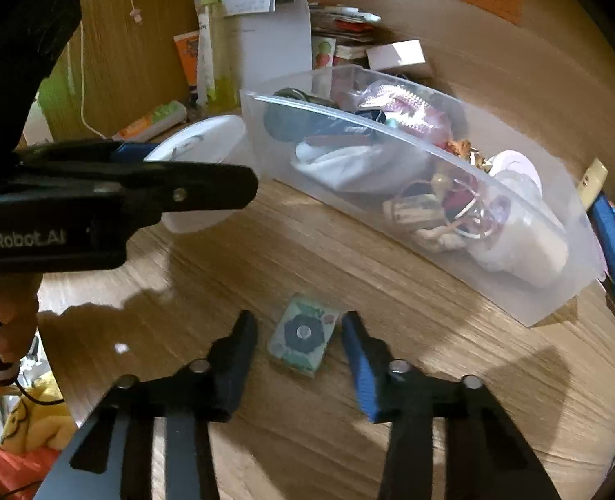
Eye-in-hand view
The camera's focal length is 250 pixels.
camera range to the surface at (216, 310) (centimetres) = 12.9
estimated 3D distance, the surface at (395, 403) to the surface at (464, 370) (centimetres) = 7.7
closer to camera (the surface at (418, 346) vs the surface at (395, 403)) = surface at (395, 403)
est. distance the surface at (418, 346) to the surface at (111, 380) (centimetres) = 17.3
the surface at (462, 217) to the surface at (216, 310) dist (centimetres) = 14.3
camera-nearest of the surface at (303, 143) and the surface at (462, 217) = surface at (462, 217)
the surface at (464, 370) depth (centimetres) = 10.7
the surface at (111, 380) observed depth (centimetres) = 9.5
